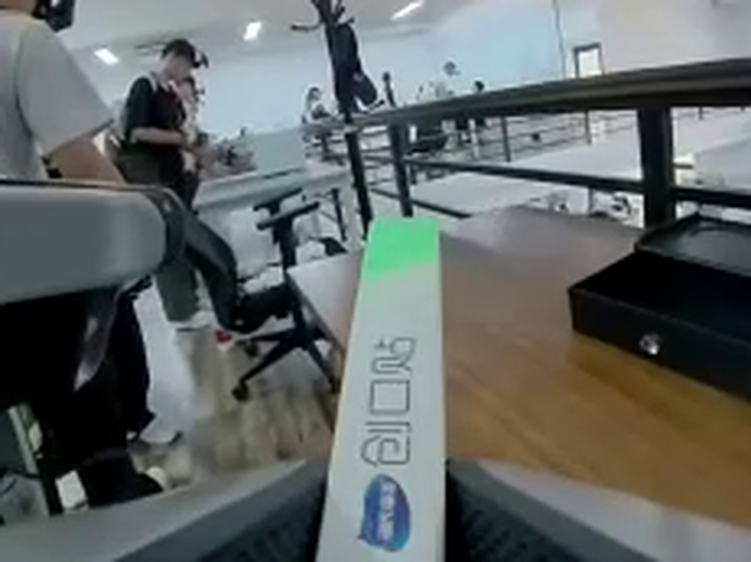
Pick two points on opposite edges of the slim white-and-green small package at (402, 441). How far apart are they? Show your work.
Real span ~ 2.3 cm
Edges: (336, 441), (443, 441)
Span in pixels = 443 - 336 = 107 px
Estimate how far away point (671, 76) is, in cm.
79.2
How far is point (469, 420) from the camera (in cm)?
43.3
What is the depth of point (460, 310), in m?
0.67
